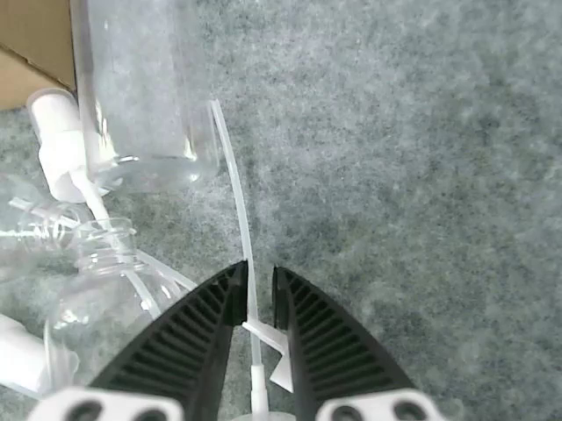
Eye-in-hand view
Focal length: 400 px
Compared with the spot at pixel <193, 311>, is the spot at pixel <466, 300> closer to the camera?
Answer: no
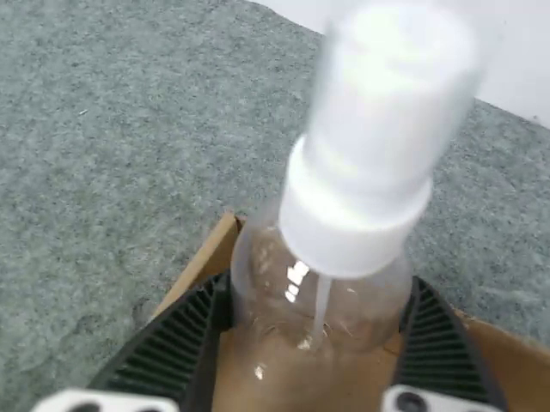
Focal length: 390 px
Compared with the spot at pixel <303, 340>, is the spot at pixel <175, 26> closer to the camera?
Answer: no
